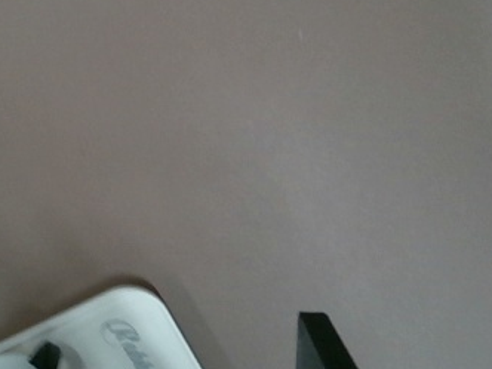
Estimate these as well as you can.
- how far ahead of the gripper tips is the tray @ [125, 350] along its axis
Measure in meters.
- ~0.314 m
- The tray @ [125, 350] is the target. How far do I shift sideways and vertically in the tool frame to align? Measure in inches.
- 0.9 in left / 6.2 in down
